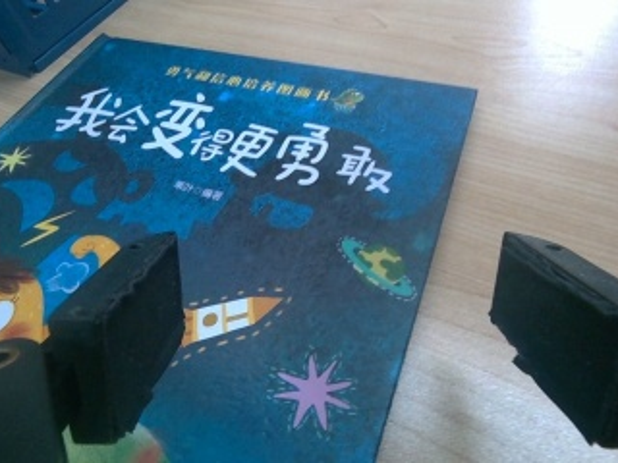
1. Give me the difference in range between the point at (x=369, y=134) and the point at (x=242, y=282), the first being farther. Round it. Don't use digits.
Three centimetres
2. Estimate the distance that separates the point at (x=126, y=298) and the point at (x=369, y=134). Round it. Don't use digits.
Thirteen centimetres
3. what is distance of the point at (x=613, y=81) to the camera
Round it. Don't use digits.
Nineteen centimetres
4. Now determine: the point at (x=435, y=33) or the point at (x=132, y=186), which is farther from the camera?
The point at (x=435, y=33)
5. farther from camera: the point at (x=126, y=298) or the point at (x=477, y=299)?
The point at (x=477, y=299)
6. Give the 3D distance separating the point at (x=435, y=33) and the point at (x=477, y=299). Round it. Don't use digits.
Sixteen centimetres
